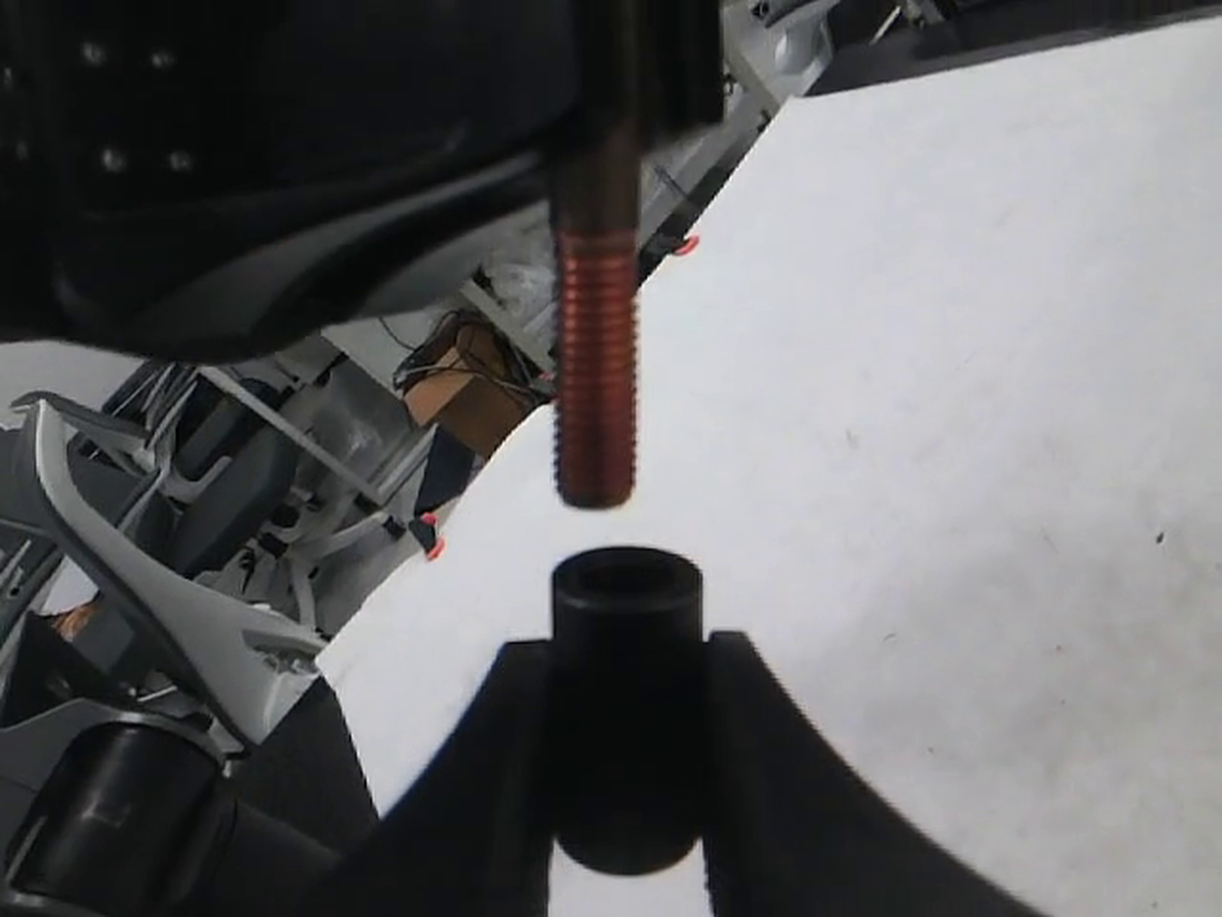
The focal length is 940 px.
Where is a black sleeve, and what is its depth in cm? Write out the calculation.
Position in the image: (627, 631)
Edge pixels: (625, 547), (625, 874)
Span in the image = 874 − 547 = 327 px
True span ≈ 3.6 cm
Distance = focal length × true span / span in the image = 940 × 3.6 / 327 = 10.3 cm
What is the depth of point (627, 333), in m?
0.10
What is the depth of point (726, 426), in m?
0.56
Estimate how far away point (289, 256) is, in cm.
11.7
